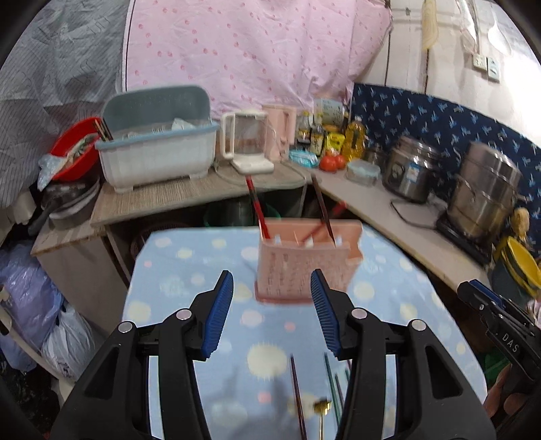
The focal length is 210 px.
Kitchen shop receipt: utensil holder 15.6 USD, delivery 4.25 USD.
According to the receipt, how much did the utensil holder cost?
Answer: 15.6 USD
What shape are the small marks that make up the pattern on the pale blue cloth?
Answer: The marks are small round dots.
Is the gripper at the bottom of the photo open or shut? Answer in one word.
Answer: Open
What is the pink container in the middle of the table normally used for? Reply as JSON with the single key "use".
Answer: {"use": "holding utensils"}
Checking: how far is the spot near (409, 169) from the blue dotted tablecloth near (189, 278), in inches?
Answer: about 34.3 inches
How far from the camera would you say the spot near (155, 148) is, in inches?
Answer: about 20.2 inches
